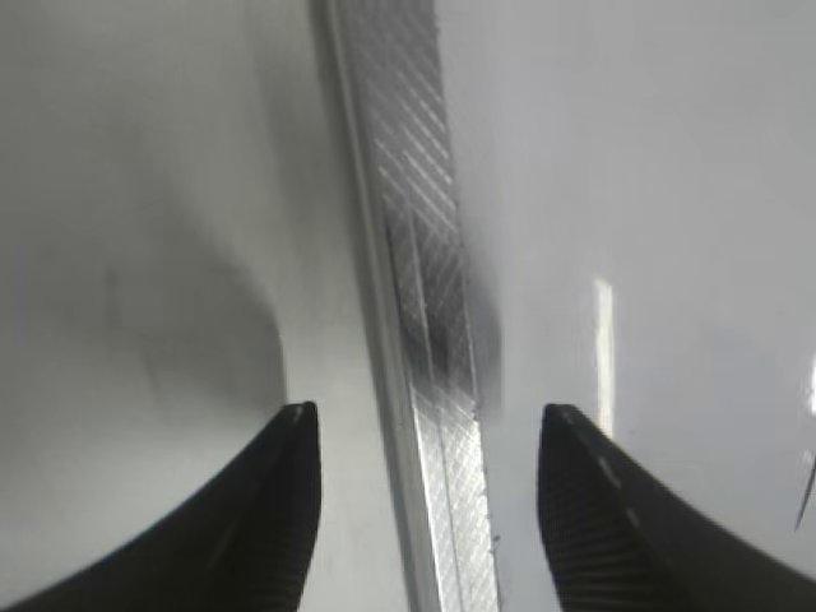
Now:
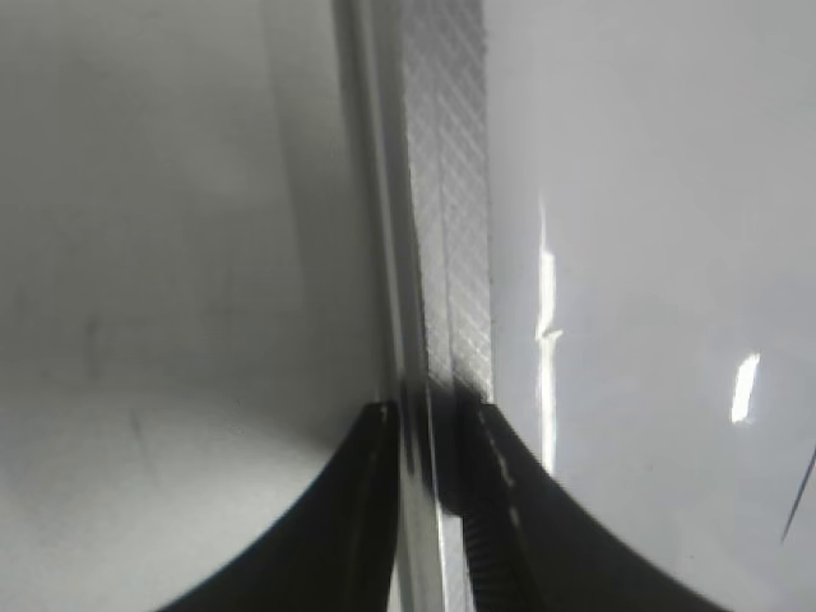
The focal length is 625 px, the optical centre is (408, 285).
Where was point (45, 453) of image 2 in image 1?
[88, 397]
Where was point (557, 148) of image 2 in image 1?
[537, 137]
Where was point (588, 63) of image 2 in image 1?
[562, 60]
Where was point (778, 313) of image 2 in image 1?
[772, 298]
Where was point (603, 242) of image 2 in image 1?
[587, 225]
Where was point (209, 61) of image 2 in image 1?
[224, 63]
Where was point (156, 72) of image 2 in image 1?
[180, 71]
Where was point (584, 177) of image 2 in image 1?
[565, 164]
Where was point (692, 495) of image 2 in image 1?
[696, 478]
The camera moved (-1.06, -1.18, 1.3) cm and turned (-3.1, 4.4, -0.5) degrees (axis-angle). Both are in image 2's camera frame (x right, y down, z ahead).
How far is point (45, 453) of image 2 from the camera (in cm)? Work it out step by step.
In image 1: (88, 397)
Lens distortion: small
Without the rotation = (88, 397) rotated by (3.1, -4.4, 0.5) degrees = (27, 363)
Shift in y = 363 - 453 = -90 px
Pixels from centre = 363 - 285 = 78 px
Depth = (focal length * move down - pixels from centre * move ahead) / shift = (625 * (-1.18) - 78 * 1.3) / (-90) = (-737.5 - 101.4) / (-90) = -838.9 / (-90) = 9.3 cm
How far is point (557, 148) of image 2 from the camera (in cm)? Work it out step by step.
In image 1: (537, 137)
Lens distortion: small
Without the rotation = (537, 137) rotated by (3.1, -4.4, 0.5) degrees = (491, 104)
Shift in x = 491 - 557 = -66 px
Pixels from centre = 491 - 408 = 83 px
Depth = (focal length * move right - pixels from centre * move ahead) / shift = (625 * (-1.06) - 83 * 1.3) / (-66) = (-662.5 - 107.9) / (-66) = -770.4 / (-66) = 11.7 cm
